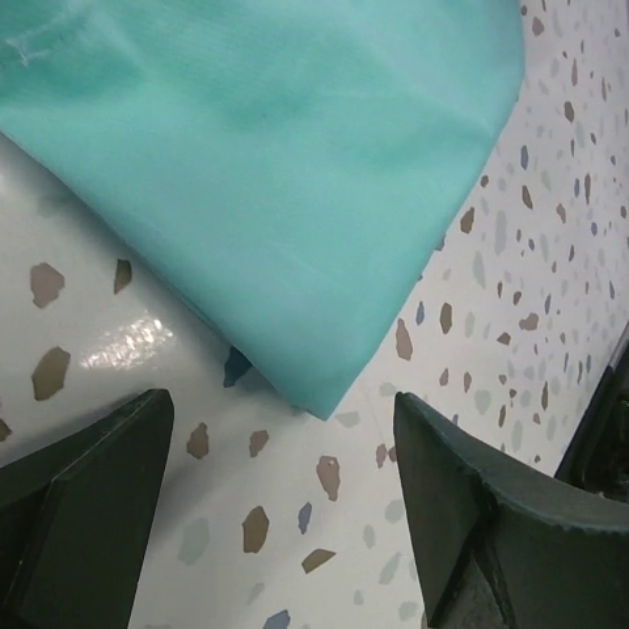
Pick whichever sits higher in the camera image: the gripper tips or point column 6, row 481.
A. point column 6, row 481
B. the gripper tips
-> B.
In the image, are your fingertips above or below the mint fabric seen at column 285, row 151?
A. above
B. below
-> B.
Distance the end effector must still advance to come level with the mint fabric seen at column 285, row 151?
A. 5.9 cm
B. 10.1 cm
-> A.
